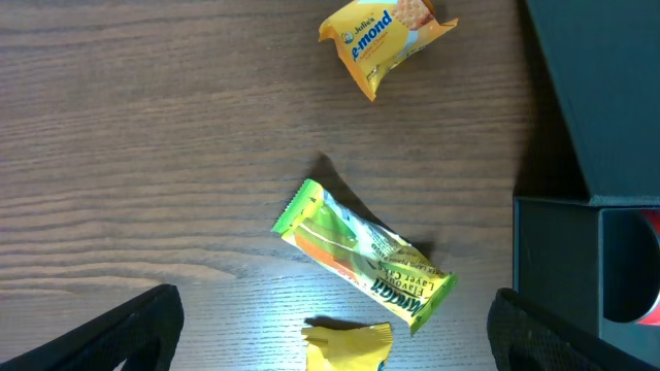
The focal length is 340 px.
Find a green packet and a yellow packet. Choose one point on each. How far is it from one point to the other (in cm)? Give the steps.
Green packet: pixel (361, 251), depth ~ 22.4 cm
Yellow packet: pixel (342, 349), depth ~ 22.8 cm
Offset in the image plane ~ 6.9 cm
Depth offset = 22.8 - 22.4 = 0.4 cm
Straight-line distance = sqrt(offset in the image plane**2 + depth offset**2) = sqrt(6.9**2 + 0.4**2) = 6.9 cm
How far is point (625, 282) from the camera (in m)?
0.184
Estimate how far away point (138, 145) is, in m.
0.255
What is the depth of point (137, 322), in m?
0.076
